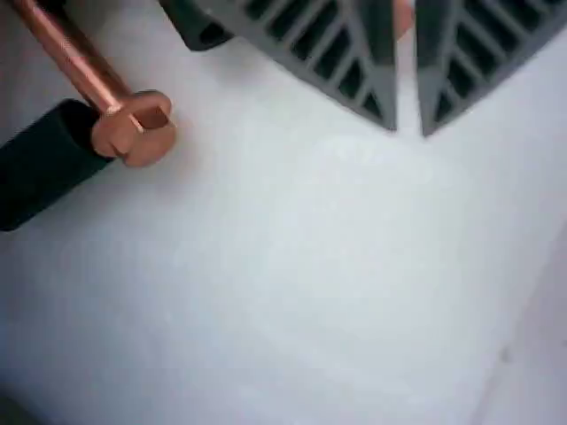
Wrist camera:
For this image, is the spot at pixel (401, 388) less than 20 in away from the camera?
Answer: yes
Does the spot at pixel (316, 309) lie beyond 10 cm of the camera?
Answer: yes
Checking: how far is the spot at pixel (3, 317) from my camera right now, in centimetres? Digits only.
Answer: 18.0
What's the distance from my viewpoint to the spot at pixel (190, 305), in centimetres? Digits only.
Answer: 19.4
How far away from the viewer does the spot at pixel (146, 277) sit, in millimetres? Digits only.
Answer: 192
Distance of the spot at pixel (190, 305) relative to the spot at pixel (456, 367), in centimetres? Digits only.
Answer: 14.2
